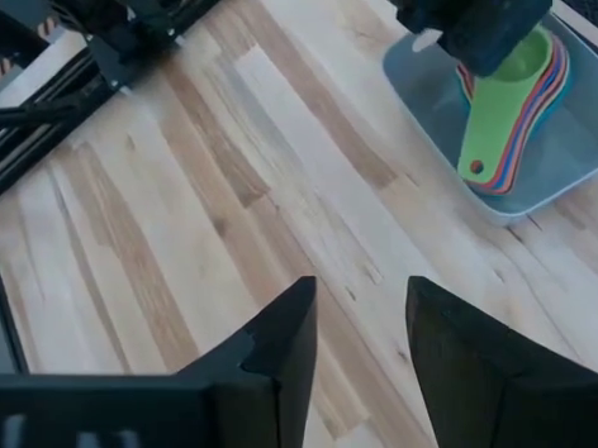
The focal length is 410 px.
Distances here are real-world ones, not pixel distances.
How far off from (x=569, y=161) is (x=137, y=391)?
0.430 m

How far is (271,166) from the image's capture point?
1.605ft

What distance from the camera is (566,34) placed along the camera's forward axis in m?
0.318

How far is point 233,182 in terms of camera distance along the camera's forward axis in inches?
19.84

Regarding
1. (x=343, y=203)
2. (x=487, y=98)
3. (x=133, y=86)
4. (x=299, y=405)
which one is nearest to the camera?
(x=299, y=405)

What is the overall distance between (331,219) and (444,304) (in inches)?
14.23

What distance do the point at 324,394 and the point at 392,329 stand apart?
0.303 ft

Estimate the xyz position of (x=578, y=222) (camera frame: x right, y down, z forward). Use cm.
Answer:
(25.3, -0.2, 35.4)

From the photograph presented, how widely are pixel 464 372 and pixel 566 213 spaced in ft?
1.190

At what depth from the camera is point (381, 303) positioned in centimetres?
40.4

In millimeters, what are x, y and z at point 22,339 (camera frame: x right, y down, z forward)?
(-370, 155, 571)

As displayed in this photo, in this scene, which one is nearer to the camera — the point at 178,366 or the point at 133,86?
the point at 178,366

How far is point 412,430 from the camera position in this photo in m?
0.361

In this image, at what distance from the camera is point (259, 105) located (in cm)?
51.7

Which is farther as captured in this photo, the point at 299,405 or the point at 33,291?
the point at 33,291

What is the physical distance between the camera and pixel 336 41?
0.497 meters

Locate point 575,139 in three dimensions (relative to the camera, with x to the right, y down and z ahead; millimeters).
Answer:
(260, -79, 367)

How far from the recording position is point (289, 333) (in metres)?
0.073

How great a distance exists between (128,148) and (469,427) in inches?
23.33

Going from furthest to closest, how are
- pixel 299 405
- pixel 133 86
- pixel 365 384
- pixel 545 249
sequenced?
pixel 133 86, pixel 365 384, pixel 545 249, pixel 299 405

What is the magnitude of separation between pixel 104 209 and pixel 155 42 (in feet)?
0.789

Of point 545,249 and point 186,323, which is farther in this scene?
point 186,323

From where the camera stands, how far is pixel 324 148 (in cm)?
46.9
